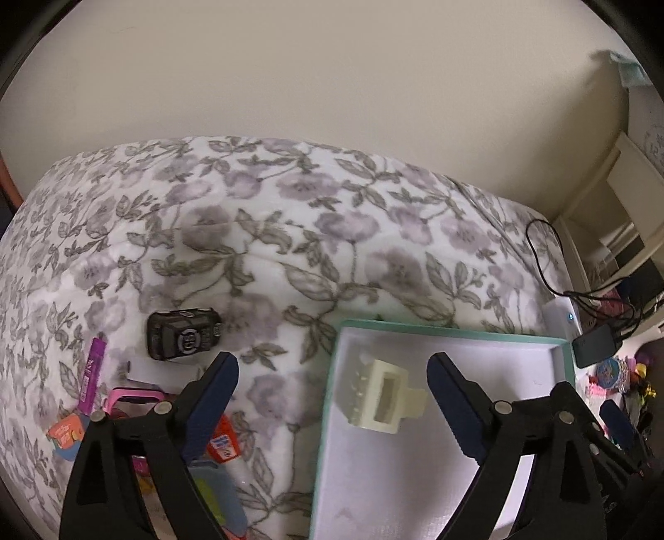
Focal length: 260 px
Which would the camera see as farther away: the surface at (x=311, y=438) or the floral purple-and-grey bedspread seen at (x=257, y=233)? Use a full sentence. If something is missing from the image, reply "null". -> Of the surface at (x=311, y=438) and the floral purple-and-grey bedspread seen at (x=257, y=233), the one with the larger depth is the floral purple-and-grey bedspread seen at (x=257, y=233).
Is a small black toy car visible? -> Yes.
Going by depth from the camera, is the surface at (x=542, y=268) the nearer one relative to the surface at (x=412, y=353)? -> No.
